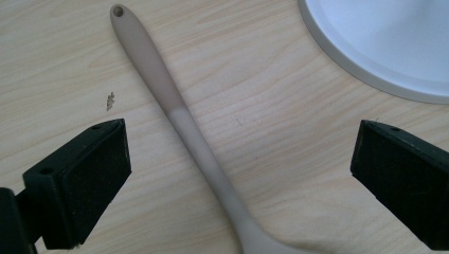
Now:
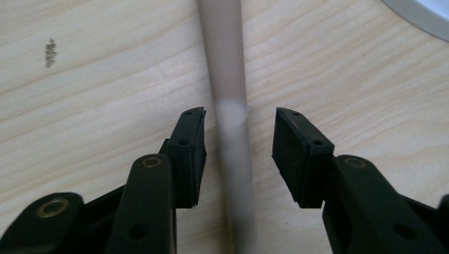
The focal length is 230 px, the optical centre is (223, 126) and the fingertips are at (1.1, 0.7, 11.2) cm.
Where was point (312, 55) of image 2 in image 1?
[293, 103]
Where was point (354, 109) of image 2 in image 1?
[326, 142]
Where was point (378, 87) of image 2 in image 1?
[343, 126]
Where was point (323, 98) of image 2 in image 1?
[302, 134]
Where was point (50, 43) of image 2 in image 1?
[110, 95]
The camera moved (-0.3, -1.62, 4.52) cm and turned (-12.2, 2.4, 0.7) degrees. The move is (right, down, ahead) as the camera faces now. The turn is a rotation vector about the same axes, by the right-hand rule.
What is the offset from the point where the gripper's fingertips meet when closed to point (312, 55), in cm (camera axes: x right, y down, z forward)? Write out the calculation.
Match in image 1: (293, 103)
Lens distortion: small
Corrected for the turn = (293, 103) rotated by (12.2, -2.4, -0.7) degrees = (285, 51)
Parallax in x = 285 - 312 = -27 px
Pixels from centre = 285 - 223 = 62 px
Depth = (focal length · move right - pixels from centre · move ahead) / parallax = (230 · (-0.3) - 62 · 4.52) / (-27) = (-69 - 280.24) / (-27) = -349.24 / (-27) = 12.9 cm
Right of the camera = (x - centre x) · depth / focal length = (312 - 223) · 12.9 / 230 = 5.0 cm
Down from the camera = (y - centre y) · depth / focal length = (55 - 126) · 12.9 / 230 = -4.0 cm
Offset = (right, down, depth) - fingertips = (5.0, -4.0, 12.9) - (1.1, 0.7, 11.2) = (3.9, -4.7, 1.7) cm
Would the fingertips close on that exact spot? no
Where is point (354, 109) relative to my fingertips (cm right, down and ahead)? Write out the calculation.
Match in image 1: (326, 142)
Lens distortion: small
Corrected for the turn = (326, 142) rotated by (12.2, -2.4, -0.7) degrees = (315, 92)
Parallax in x = 315 - 354 = -39 px
Pixels from centre = 315 - 223 = 92 px
Depth = (focal length · move right - pixels from centre · move ahead) / parallax = (230 · (-0.3) - 92 · 4.52) / (-39) = (-69 - 415.84) / (-39) = -484.84 / (-39) = 12.4 cm
Right of the camera = (x - centre x) · depth / focal length = (354 - 223) · 12.4 / 230 = 7.1 cm
Down from the camera = (y - centre y) · depth / focal length = (109 - 126) · 12.4 / 230 = -0.9 cm
Offset = (right, down, depth) - fingertips = (7.1, -0.9, 12.4) - (1.1, 0.7, 11.2) = (6.0, -1.6, 1.2) cm
Would the fingertips close on that exact spot? no
